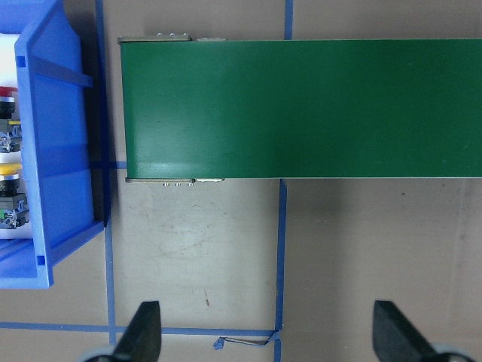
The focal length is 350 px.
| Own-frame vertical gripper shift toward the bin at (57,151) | up |
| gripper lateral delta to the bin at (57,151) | left by 22 cm |
